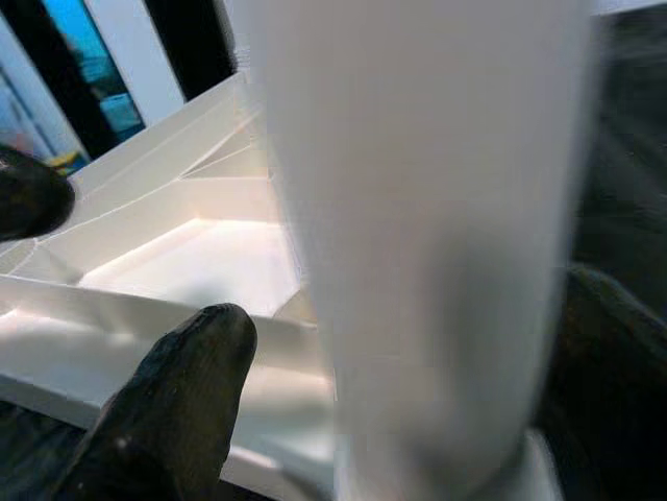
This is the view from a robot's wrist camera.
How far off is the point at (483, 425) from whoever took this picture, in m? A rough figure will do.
0.07 meters
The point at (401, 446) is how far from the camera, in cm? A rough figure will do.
7 centimeters
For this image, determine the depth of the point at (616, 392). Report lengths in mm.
62 millimeters
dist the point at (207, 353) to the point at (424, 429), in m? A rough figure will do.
0.04 meters
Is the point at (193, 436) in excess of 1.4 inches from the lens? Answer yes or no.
yes
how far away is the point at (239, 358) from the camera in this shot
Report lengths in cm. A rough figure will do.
8 centimeters
